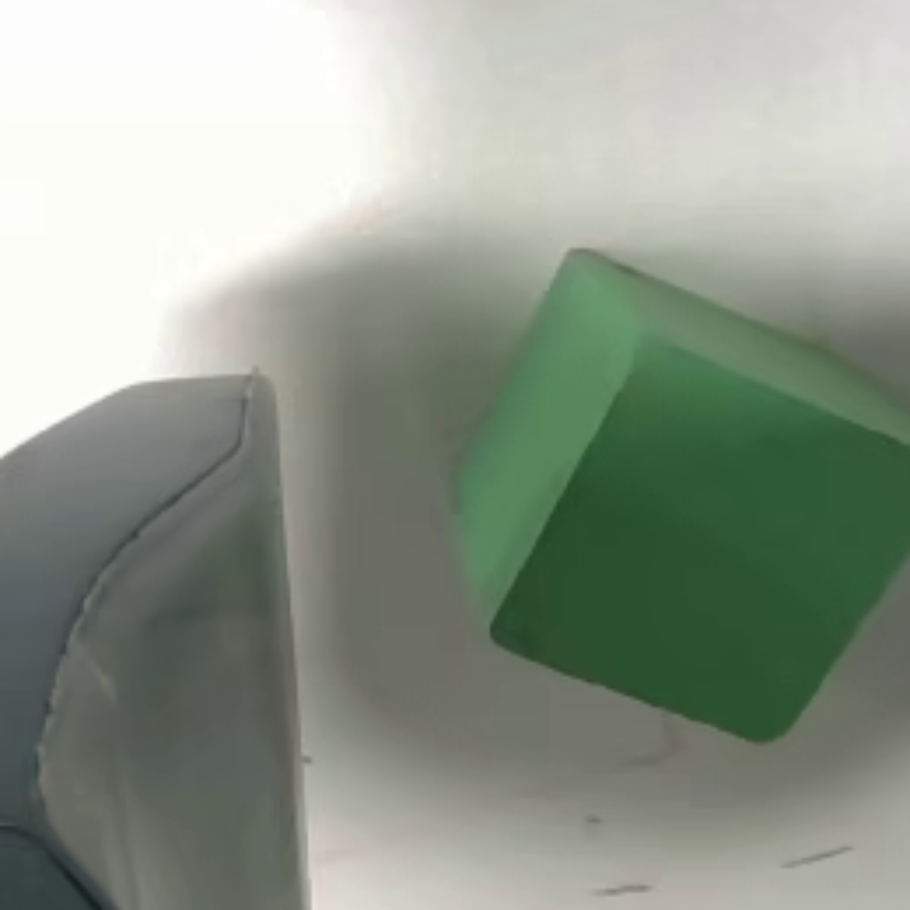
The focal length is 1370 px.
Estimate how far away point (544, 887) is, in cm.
22.2
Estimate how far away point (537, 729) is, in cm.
21.0
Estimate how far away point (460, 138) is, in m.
0.174
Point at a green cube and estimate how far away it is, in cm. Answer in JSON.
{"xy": [694, 498], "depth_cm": 15.1}
